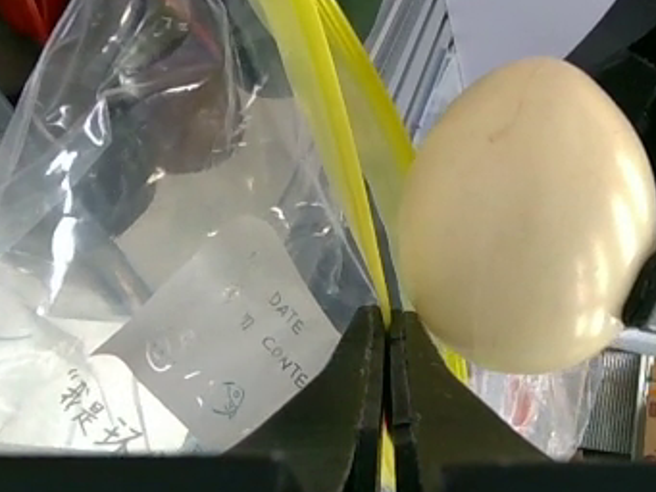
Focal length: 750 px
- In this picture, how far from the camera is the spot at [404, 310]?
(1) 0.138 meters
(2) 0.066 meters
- 1
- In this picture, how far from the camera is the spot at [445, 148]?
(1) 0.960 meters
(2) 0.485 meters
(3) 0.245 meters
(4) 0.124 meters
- 4
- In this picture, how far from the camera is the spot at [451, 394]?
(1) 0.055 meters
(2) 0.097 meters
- 2
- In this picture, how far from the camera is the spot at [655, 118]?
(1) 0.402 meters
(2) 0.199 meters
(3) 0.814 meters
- 2
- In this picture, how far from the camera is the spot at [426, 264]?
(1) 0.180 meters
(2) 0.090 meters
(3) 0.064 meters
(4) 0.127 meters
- 4
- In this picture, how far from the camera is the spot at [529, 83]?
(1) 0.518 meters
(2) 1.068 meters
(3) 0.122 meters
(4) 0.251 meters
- 3
